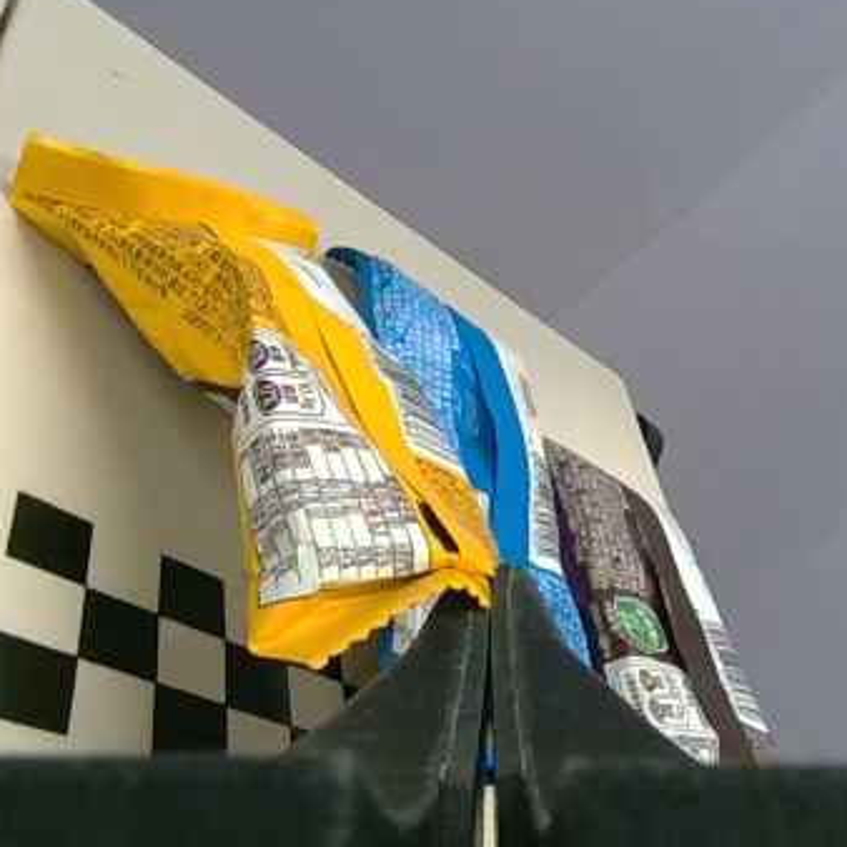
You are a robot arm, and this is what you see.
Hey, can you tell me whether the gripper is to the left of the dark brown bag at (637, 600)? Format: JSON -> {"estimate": true}
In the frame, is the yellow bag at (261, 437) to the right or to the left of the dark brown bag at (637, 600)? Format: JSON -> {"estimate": "left"}
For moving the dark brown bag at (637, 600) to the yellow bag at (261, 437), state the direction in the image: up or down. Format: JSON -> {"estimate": "up"}
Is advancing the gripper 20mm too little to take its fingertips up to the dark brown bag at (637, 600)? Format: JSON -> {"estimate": true}
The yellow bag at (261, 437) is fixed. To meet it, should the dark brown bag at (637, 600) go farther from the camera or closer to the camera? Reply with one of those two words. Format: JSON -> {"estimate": "closer"}
